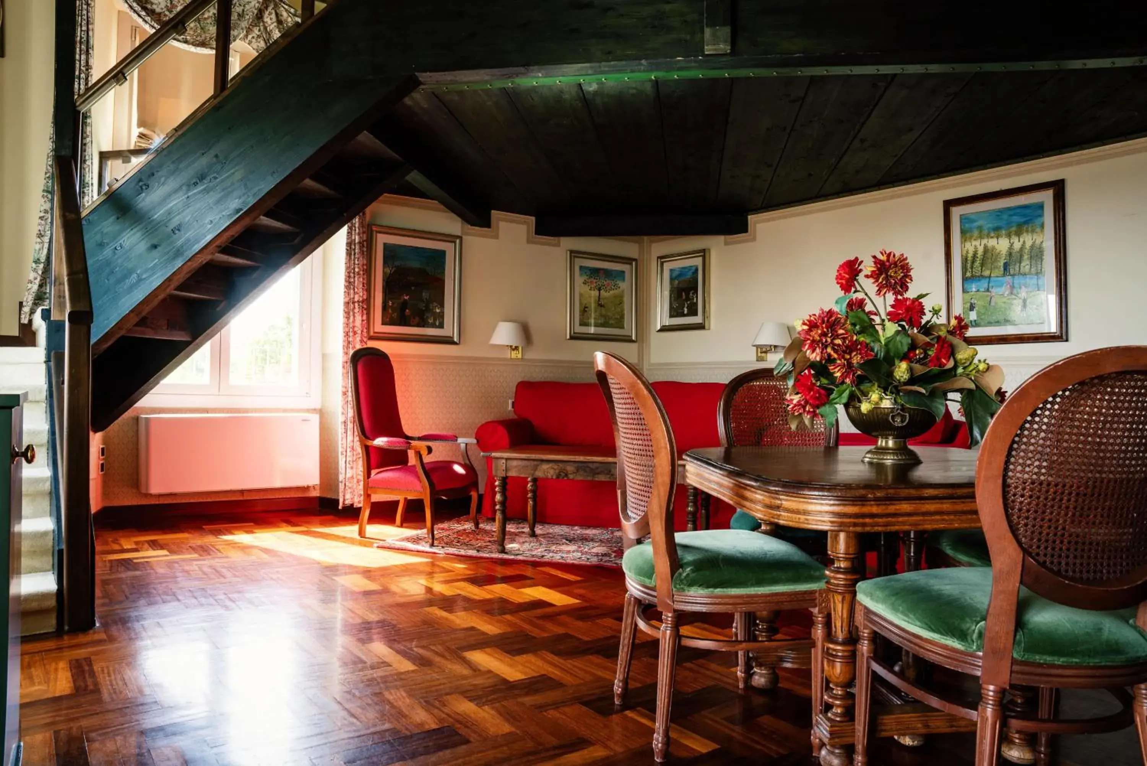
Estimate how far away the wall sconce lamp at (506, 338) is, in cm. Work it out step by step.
Endpoints: (512, 321), (512, 359)
True span ≈ 29.5 cm
Span in the image = 359 − 321 = 38 px
Focal length ≈ 770 px
Depth = focal length × true span ÷ span in the image = 770 × 29.5 ÷ 38 = 597.8 cm
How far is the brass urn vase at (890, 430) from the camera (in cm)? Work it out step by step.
Endpoints: (847, 417), (937, 420)
True span ≈ 23.8 cm
Span in the image = √((937 − 847)² + (420 − 417)²) = 90 px
Depth = focal length × true span ÷ span in the image = 770 × 23.8 ÷ 90 = 203.6 cm
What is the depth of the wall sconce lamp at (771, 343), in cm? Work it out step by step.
Endpoints: (753, 341), (790, 341)
True span ≈ 27.8 cm
Span in the image = 790 − 753 = 37 px
Depth = focal length × true span ÷ span in the image = 770 × 27.8 ÷ 37 = 578.5 cm
